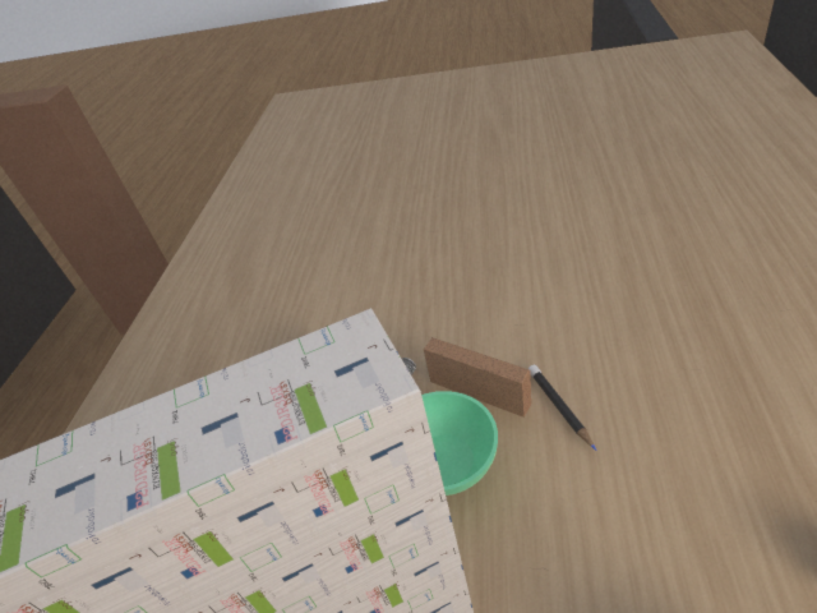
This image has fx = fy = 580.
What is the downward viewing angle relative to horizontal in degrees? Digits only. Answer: 41
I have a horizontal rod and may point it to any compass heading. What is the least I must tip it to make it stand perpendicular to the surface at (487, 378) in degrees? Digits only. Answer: 1
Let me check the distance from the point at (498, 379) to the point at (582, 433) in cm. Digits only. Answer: 7.9
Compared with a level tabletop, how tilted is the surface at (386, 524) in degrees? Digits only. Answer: 90
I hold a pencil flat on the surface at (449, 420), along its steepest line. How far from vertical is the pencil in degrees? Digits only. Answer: 41
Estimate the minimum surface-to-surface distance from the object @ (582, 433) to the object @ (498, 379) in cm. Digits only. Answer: 1.5
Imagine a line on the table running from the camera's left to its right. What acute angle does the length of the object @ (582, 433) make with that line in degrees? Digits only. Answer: 69
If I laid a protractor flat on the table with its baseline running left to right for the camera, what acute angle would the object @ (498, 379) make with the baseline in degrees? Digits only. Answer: 33
